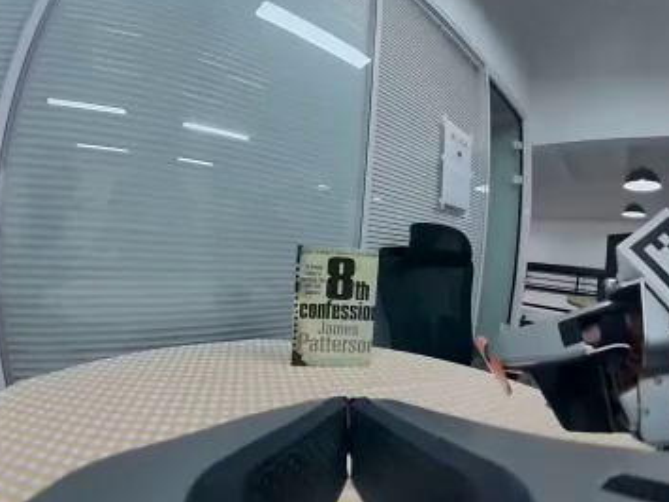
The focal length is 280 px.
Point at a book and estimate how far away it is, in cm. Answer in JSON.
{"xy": [336, 280], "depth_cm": 57.1}
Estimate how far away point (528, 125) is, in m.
2.253
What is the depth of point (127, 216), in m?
0.578
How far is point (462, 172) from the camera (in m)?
1.480
